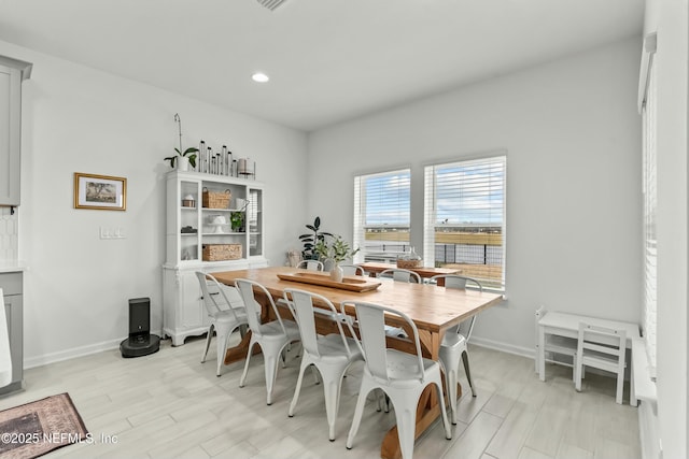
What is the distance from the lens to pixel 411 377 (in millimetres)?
1812

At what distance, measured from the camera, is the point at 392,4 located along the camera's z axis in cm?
250

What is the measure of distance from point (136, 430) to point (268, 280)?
4.78 feet

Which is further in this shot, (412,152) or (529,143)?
(412,152)

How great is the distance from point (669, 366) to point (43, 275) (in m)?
4.42

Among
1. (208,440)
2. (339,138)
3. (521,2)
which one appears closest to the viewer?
(208,440)

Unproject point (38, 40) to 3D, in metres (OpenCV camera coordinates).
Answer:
(-2.75, -1.70, 2.99)

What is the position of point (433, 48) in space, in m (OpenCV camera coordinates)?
(0.82, -1.67, 3.08)

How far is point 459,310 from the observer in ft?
6.76

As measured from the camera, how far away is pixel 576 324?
283 cm

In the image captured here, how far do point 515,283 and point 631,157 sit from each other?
1.50 meters

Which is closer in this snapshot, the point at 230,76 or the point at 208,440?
the point at 208,440

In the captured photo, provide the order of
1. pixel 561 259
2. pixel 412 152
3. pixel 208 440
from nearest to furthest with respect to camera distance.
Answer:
pixel 208 440
pixel 561 259
pixel 412 152

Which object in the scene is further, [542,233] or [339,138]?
[339,138]

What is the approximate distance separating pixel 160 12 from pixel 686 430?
3.51 meters

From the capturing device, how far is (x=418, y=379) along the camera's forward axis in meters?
1.80

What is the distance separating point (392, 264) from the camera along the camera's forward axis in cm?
458

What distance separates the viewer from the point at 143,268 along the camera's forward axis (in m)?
3.87

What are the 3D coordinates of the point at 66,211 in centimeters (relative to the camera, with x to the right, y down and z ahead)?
(-280, -18, 335)

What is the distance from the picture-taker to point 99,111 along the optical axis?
3553 millimetres

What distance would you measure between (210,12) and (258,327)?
249cm

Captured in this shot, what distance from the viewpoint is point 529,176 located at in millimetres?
3404

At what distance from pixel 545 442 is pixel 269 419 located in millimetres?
1737
